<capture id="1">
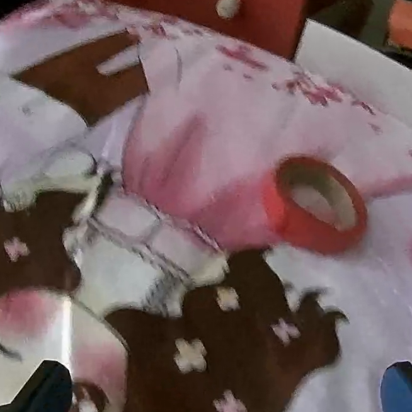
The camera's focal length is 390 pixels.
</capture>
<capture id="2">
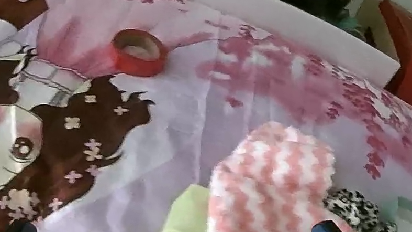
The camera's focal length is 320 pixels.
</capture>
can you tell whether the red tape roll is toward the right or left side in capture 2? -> left
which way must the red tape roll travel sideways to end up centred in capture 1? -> left
